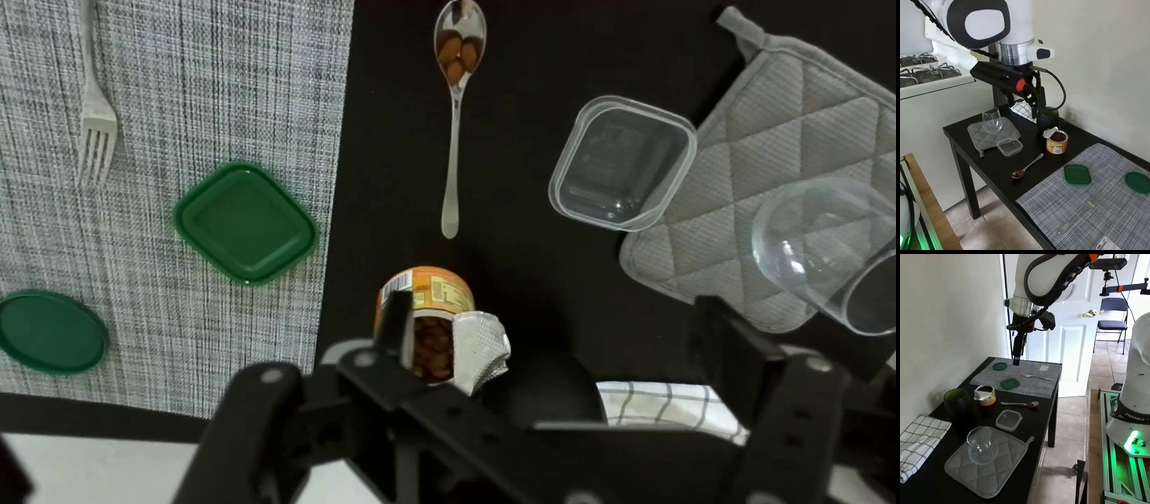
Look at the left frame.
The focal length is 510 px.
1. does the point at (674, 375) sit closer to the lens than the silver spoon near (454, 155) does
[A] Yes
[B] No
[B]
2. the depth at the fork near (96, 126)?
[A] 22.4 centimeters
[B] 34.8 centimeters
[B]
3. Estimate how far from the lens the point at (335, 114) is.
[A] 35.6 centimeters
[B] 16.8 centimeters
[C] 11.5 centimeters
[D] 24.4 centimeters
[A]
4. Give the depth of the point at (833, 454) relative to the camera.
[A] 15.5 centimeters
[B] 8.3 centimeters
[B]
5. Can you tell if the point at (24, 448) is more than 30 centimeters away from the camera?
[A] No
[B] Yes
[B]
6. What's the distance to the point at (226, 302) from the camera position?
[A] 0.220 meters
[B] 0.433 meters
[B]
